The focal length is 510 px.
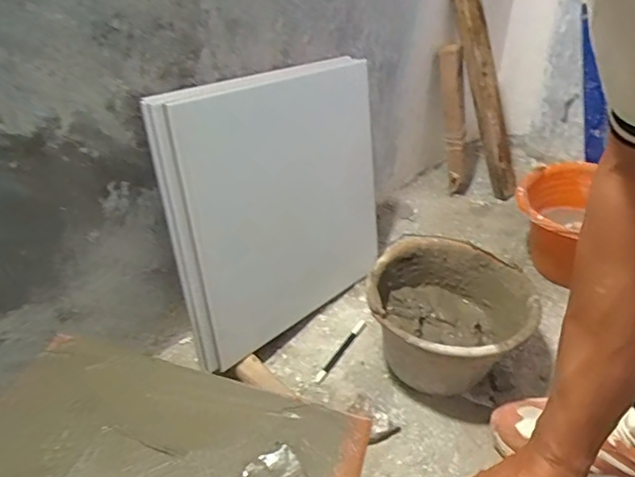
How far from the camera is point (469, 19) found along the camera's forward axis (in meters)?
1.070

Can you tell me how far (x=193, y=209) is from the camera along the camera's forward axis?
0.698 meters

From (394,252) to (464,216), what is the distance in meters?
0.469

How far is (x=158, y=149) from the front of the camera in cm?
63.7

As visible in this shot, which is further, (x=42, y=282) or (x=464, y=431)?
(x=464, y=431)

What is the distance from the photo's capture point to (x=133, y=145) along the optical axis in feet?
2.179

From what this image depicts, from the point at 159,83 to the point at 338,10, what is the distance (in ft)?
1.159

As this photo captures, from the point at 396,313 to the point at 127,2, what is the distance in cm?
58.2

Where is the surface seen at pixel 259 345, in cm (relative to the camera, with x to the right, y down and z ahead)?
(-9.6, 17.9, 85.3)

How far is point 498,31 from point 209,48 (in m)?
0.891

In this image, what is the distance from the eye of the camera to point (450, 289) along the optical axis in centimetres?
89.8

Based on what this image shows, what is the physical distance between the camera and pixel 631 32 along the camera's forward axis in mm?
254

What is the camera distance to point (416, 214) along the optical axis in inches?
47.62

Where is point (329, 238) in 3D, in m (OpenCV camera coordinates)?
(0.021, -0.001, 0.937)

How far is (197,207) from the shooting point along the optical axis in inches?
27.55

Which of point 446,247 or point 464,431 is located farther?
point 446,247

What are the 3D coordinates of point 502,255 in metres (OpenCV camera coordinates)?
(0.397, 0.037, 1.100)

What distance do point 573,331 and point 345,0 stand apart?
676 millimetres

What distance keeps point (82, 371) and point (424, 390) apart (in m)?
0.492

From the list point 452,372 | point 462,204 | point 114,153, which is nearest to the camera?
point 114,153

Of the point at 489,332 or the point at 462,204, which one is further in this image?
the point at 462,204

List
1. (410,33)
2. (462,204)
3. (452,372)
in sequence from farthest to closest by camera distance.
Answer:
(462,204), (410,33), (452,372)

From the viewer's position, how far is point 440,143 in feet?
4.288
